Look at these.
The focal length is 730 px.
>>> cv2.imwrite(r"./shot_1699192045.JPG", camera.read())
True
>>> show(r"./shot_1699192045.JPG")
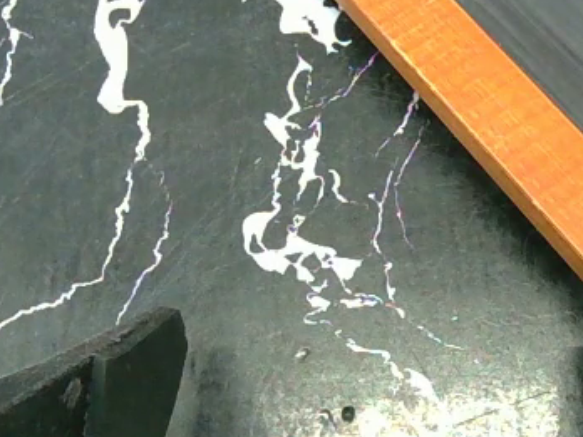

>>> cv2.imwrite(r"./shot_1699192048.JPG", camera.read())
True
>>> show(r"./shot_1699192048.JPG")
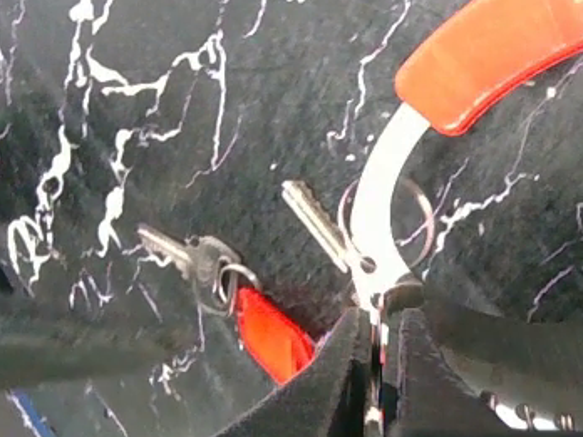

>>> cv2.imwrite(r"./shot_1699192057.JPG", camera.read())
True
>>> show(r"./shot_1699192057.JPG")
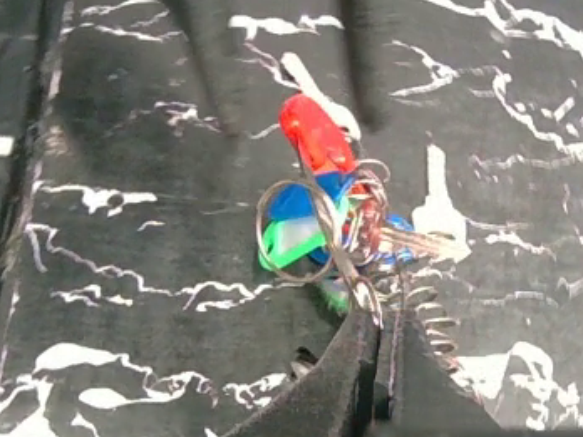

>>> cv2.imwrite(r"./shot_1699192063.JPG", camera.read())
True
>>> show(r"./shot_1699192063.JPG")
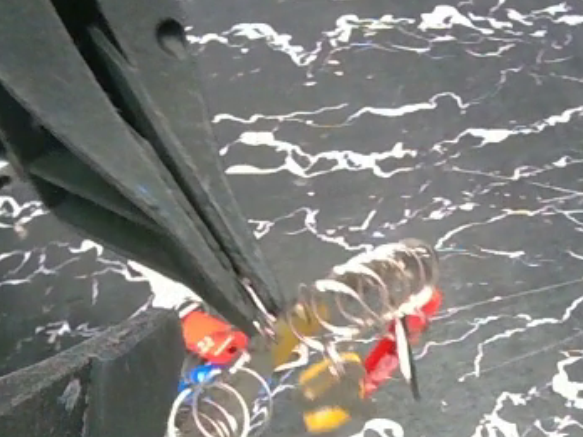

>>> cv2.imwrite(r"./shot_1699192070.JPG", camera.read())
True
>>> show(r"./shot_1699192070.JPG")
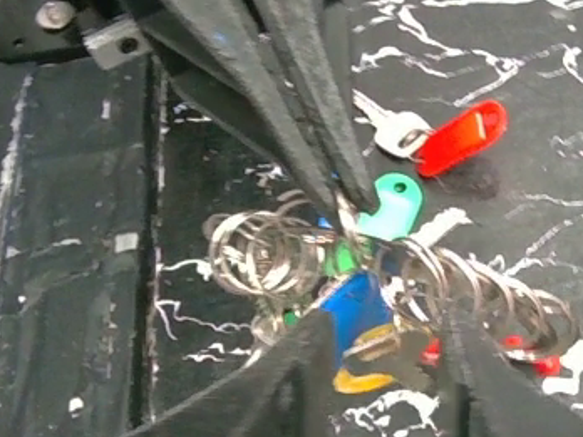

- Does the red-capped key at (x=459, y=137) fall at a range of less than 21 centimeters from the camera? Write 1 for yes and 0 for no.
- 0
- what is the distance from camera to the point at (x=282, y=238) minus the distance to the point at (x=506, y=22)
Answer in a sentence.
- I'd say -16.5 centimeters.
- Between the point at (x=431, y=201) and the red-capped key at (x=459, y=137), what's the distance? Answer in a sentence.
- They're about 3.1 centimeters apart.
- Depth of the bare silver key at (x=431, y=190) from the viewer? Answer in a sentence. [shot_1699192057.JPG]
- Its depth is about 32.6 centimeters.
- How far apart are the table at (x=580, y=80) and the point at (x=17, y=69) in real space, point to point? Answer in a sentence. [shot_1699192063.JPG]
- The distance is about 46.4 centimeters.
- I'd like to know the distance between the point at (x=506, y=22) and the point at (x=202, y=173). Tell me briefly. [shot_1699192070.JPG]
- roughly 16.9 centimeters
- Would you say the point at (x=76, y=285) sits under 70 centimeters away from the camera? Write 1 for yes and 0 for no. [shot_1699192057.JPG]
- 1
